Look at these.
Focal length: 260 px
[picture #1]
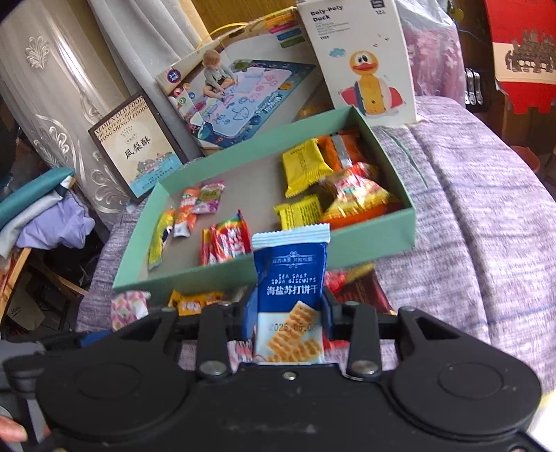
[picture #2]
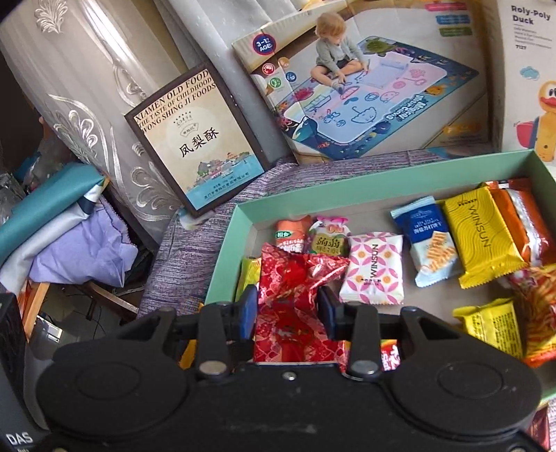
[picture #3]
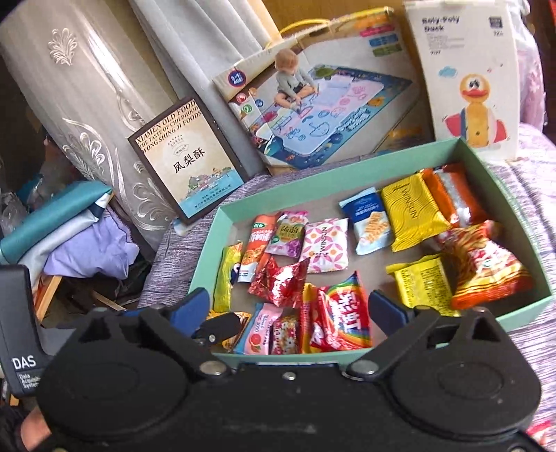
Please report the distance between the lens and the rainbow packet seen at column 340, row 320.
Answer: 0.228 m
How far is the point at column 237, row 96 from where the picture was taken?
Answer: 0.385 m
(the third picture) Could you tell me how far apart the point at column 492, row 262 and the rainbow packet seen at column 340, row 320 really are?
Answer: 0.148 m
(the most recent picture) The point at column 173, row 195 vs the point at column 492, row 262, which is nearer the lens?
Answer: The point at column 492, row 262
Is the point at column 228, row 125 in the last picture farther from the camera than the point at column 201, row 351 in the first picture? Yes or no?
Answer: Yes
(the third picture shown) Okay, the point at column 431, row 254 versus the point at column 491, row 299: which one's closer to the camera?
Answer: The point at column 491, row 299
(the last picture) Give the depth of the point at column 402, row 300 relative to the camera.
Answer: 0.218 m
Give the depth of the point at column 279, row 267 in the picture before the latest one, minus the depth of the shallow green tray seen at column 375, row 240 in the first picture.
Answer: -0.079 m
